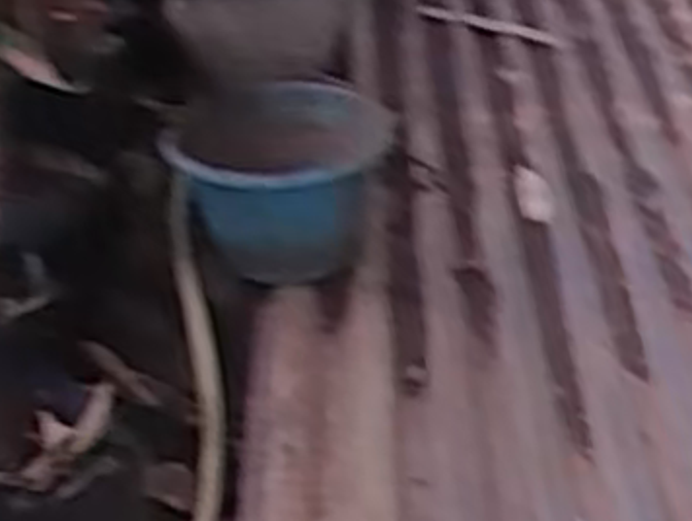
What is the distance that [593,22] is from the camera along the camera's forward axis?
2134 mm

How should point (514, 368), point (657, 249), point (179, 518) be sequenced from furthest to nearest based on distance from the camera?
point (657, 249) → point (514, 368) → point (179, 518)

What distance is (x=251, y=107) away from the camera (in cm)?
157.6

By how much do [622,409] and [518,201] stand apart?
15.78 inches

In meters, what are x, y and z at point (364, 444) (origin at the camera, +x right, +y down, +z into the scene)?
(0.017, 0.172, 1.293)

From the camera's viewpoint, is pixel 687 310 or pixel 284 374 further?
pixel 687 310

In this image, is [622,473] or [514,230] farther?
[514,230]

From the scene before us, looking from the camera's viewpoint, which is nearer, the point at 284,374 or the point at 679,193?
the point at 284,374

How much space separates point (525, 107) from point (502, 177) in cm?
23.7

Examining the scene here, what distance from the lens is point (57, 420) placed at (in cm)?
110.3

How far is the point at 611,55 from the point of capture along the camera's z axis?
79.10 inches

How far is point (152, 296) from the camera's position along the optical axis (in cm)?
147.4

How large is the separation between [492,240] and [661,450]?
16.10 inches

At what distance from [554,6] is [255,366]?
108.0cm

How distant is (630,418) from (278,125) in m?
0.495

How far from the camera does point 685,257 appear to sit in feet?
5.405

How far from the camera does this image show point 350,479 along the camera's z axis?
1241 mm

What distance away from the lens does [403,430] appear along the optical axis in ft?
4.530

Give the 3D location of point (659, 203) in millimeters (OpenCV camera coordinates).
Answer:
(397, -73, 1744)

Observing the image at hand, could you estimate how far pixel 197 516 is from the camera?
133.1 cm

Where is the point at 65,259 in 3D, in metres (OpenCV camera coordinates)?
(-0.296, -0.001, 1.480)

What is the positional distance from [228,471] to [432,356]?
0.783 feet

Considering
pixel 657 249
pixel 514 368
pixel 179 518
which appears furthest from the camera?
pixel 657 249
